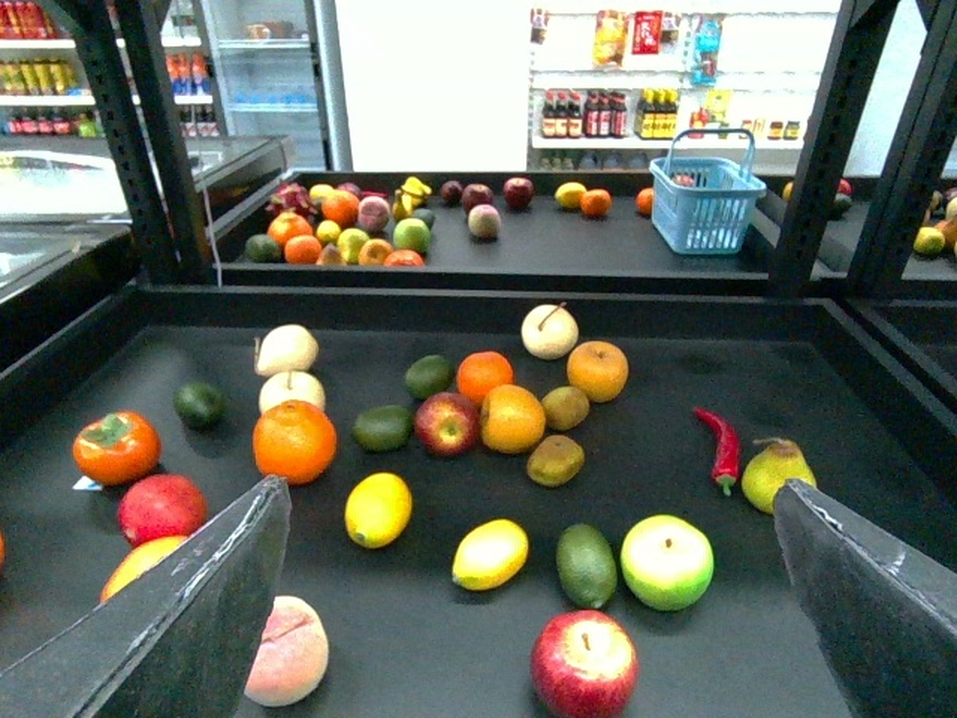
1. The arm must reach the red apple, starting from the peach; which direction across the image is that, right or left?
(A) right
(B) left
(A)
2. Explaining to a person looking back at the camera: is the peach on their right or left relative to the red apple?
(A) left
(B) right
(B)
